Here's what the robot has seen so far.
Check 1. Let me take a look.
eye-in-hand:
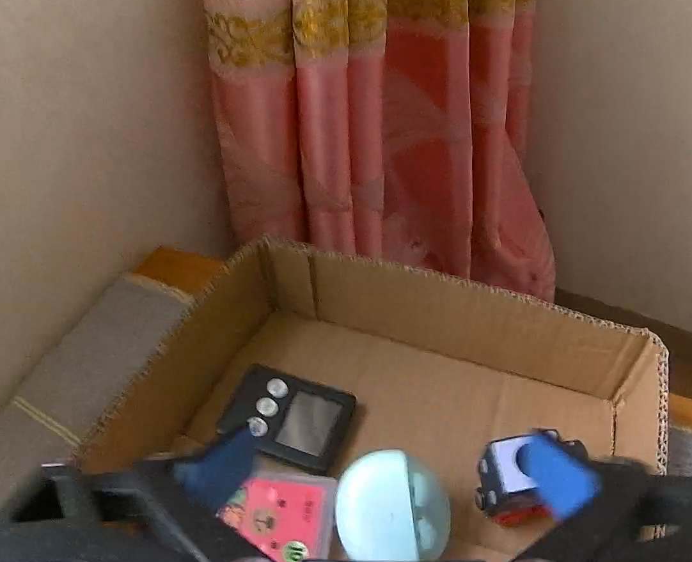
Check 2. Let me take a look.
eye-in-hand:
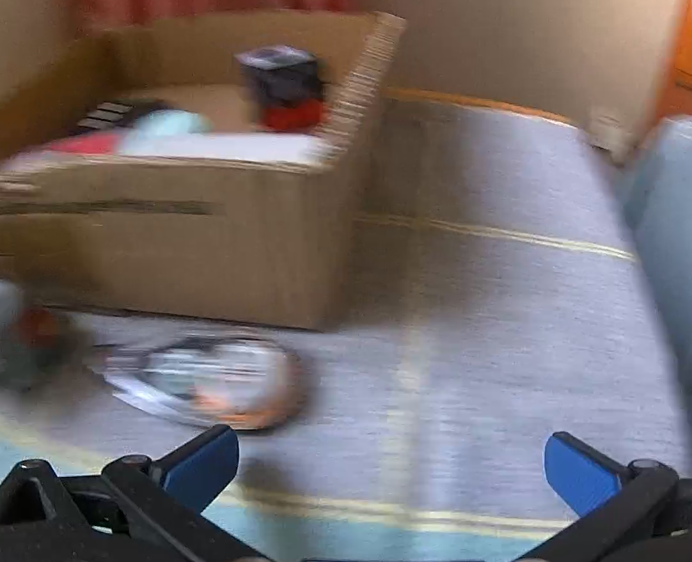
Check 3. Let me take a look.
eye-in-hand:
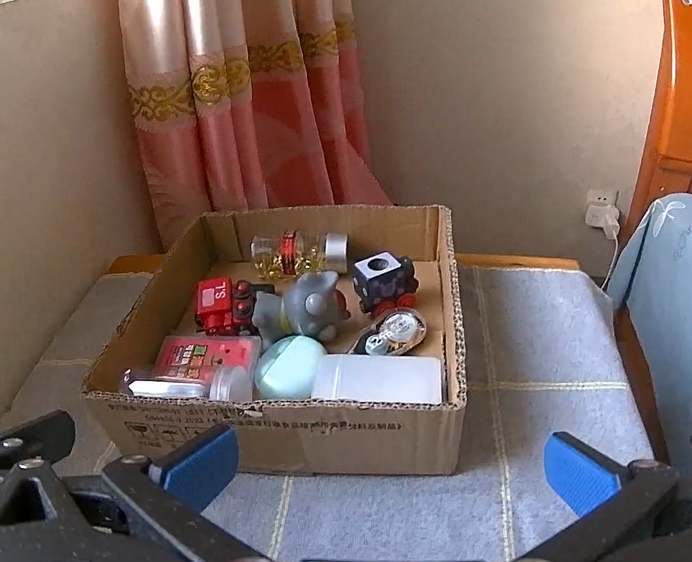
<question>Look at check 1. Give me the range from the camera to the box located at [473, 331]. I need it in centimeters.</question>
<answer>27.4 centimeters.</answer>
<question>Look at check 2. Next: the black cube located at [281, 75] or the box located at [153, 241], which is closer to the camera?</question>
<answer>The box.</answer>
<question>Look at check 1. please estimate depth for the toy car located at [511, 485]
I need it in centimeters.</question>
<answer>17.8 centimeters.</answer>
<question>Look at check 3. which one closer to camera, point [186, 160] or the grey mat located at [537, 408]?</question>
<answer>The grey mat located at [537, 408].</answer>
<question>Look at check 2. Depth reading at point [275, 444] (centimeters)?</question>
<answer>15.4 centimeters.</answer>
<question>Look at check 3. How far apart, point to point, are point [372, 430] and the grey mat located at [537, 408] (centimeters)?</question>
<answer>14.9 centimeters.</answer>
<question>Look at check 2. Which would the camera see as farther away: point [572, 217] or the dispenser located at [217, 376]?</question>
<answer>Point [572, 217].</answer>
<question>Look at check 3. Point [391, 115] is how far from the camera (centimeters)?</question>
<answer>107.6 centimeters.</answer>
